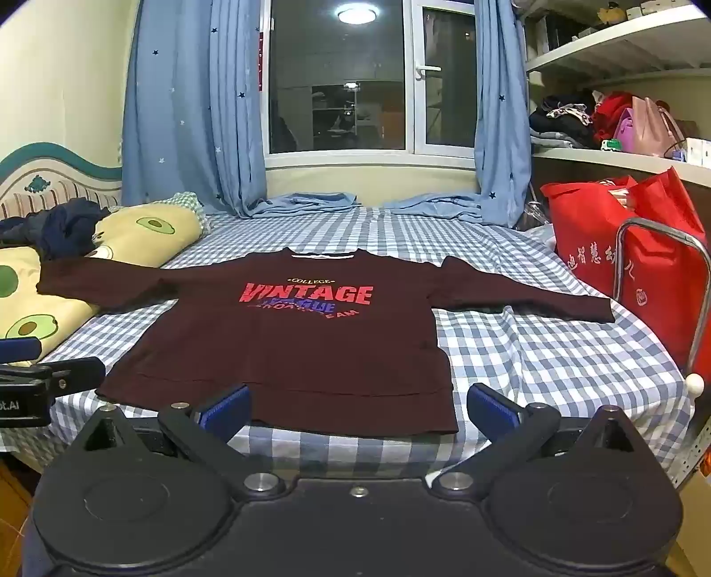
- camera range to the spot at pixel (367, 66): 59 inches
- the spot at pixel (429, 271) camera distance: 31 inches
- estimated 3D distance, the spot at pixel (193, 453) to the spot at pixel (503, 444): 3 inches
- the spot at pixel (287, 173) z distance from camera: 65 inches
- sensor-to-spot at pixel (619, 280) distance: 23 inches
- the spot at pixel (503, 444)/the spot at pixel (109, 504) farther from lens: the spot at pixel (503, 444)
